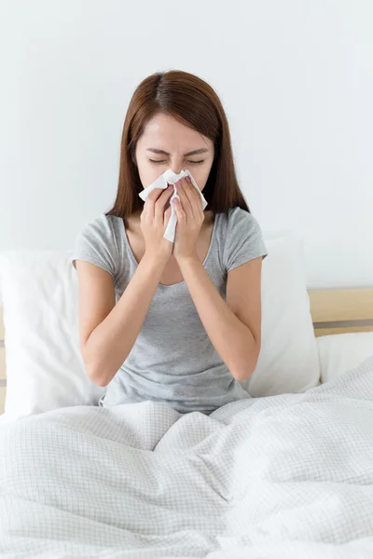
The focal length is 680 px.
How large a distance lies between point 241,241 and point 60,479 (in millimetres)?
662

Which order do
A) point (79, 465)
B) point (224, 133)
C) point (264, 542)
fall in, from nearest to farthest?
point (264, 542)
point (79, 465)
point (224, 133)

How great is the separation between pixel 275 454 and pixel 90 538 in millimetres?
306

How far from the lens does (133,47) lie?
5.81ft

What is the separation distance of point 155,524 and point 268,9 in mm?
1400

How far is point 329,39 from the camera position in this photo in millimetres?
1897

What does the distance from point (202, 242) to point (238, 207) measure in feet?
0.40

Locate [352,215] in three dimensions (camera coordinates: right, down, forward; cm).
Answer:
(49, -19, 202)

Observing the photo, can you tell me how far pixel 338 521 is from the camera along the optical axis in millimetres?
879

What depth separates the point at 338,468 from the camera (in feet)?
3.40

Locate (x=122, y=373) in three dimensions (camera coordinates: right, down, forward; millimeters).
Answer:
(-137, 201, 1461)

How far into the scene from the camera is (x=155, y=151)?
131 cm

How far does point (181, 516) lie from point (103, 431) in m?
0.26

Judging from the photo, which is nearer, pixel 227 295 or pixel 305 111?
pixel 227 295

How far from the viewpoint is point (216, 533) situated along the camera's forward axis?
994mm

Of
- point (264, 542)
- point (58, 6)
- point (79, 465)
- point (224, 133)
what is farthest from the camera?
point (58, 6)

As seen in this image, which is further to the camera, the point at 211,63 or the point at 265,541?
the point at 211,63

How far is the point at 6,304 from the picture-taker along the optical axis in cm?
160

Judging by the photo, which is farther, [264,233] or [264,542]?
[264,233]

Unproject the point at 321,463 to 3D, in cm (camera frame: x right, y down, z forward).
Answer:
(20, 28, 103)

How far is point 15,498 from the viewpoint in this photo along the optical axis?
3.14 feet

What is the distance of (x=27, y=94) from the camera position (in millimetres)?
1730

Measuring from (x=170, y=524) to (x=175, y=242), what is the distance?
55cm
